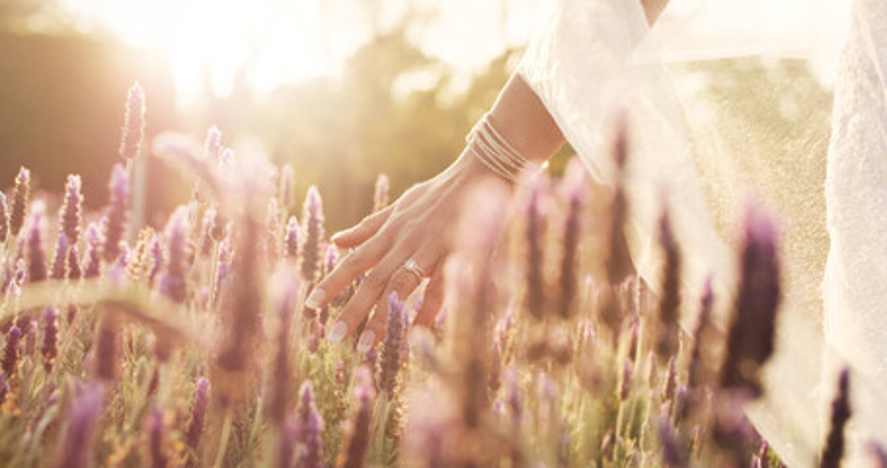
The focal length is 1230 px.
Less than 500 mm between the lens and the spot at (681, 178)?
nope
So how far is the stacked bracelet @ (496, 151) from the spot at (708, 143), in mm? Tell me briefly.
Somewhere around 166 mm.
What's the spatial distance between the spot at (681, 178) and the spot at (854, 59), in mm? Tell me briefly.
148 mm or so.
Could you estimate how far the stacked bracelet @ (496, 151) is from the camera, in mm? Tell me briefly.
Estimated at 960 mm.
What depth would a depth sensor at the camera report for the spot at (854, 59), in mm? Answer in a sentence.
The depth is 813 mm.
